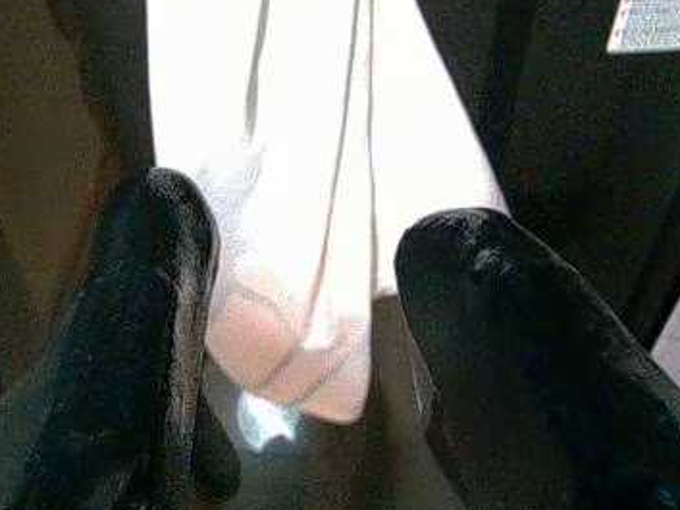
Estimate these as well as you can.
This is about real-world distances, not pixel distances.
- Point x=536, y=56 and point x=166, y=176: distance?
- Close to 296 mm.
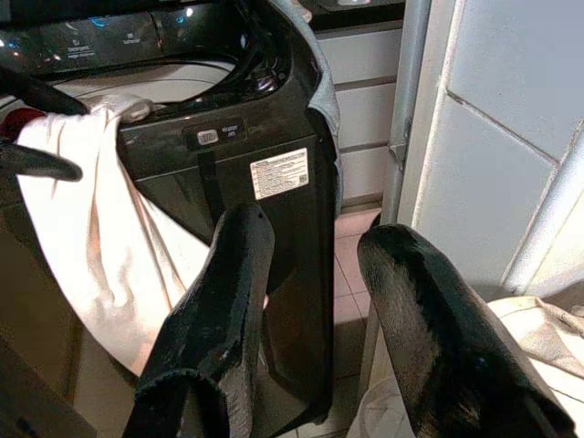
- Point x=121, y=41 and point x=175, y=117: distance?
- Close to 421 mm.
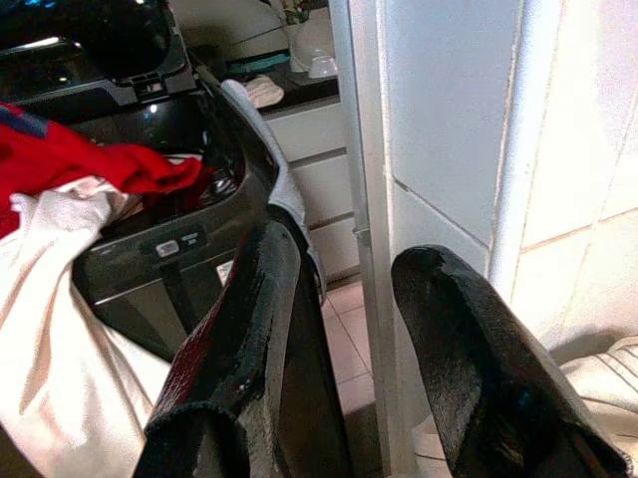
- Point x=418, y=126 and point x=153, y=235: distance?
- Close to 260 mm.
